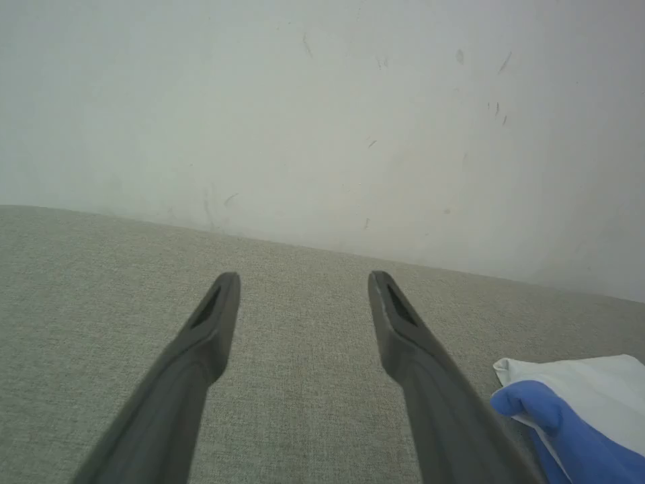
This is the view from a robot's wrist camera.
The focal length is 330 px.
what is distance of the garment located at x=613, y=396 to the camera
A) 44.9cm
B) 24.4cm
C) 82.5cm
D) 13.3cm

B

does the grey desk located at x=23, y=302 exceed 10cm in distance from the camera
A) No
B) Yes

B

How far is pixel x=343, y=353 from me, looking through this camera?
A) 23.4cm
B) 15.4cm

A

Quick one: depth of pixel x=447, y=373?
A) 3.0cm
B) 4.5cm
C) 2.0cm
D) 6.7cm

D

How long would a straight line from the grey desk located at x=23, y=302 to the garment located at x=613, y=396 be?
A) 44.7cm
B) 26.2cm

A

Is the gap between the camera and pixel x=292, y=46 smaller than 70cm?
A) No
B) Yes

B

